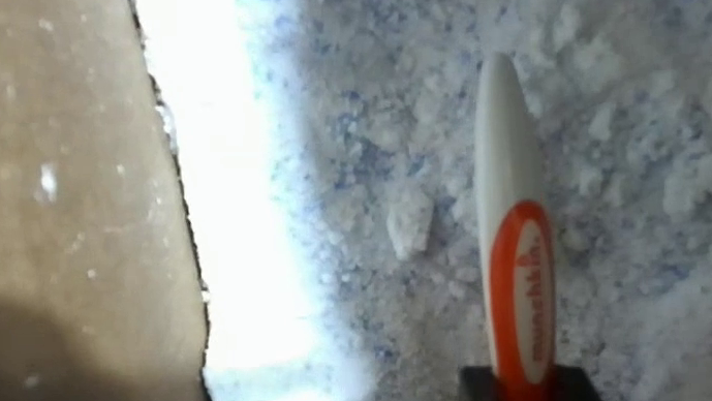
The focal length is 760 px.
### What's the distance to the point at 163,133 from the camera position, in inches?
6.7 inches

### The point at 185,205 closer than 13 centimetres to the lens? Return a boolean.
false

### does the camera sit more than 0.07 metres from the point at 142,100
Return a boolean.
true

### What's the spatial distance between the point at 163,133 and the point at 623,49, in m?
0.105 metres

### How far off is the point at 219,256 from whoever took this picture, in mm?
186 millimetres

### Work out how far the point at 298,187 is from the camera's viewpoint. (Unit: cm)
18.8 centimetres

